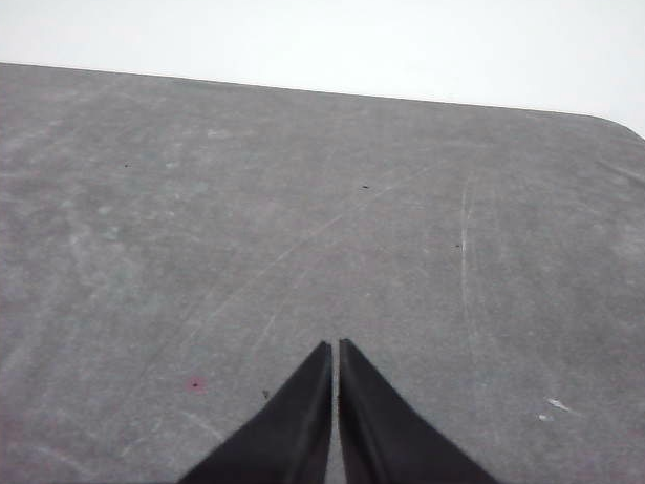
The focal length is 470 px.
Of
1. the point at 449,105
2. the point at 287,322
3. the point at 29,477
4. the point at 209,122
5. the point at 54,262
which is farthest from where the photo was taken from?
the point at 449,105

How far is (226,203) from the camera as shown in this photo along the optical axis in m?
0.408

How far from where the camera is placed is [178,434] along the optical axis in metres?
0.226

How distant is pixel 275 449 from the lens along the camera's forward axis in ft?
0.245

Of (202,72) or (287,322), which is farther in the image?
(202,72)

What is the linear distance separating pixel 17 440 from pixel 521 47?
0.691m

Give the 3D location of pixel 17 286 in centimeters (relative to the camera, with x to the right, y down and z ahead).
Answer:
(-19.1, 2.8, 30.3)

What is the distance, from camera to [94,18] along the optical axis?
2.160 feet

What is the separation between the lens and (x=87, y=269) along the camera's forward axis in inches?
12.64

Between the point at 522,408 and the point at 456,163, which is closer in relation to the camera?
the point at 522,408

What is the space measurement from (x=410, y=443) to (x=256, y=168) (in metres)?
0.415

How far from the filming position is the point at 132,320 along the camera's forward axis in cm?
28.6

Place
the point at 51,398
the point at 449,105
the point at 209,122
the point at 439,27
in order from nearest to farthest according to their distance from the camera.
1. the point at 51,398
2. the point at 209,122
3. the point at 439,27
4. the point at 449,105

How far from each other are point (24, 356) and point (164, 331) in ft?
0.232

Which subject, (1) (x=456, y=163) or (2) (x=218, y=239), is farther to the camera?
(1) (x=456, y=163)

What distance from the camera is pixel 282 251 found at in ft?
1.164

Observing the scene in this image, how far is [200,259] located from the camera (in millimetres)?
339

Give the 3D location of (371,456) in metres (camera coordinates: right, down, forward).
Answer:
(0.008, 0.033, 0.073)

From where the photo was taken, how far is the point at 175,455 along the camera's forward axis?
218 mm

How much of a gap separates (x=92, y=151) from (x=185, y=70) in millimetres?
270

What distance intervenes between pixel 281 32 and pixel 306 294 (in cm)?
46.9

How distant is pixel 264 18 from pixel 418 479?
675 millimetres

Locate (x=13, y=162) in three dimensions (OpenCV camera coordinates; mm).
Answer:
(-282, -73, 441)
